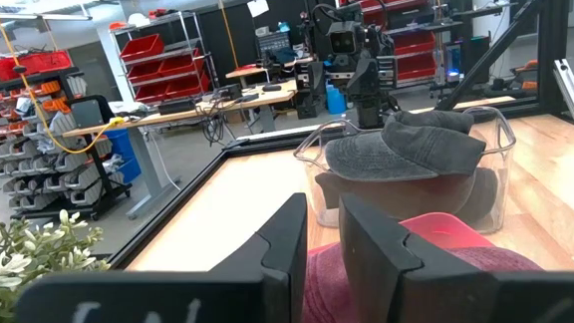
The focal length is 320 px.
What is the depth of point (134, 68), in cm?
468.7
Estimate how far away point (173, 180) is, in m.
3.14
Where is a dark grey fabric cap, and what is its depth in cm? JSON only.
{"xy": [406, 152], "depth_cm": 36.9}
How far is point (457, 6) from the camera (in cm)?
347.1
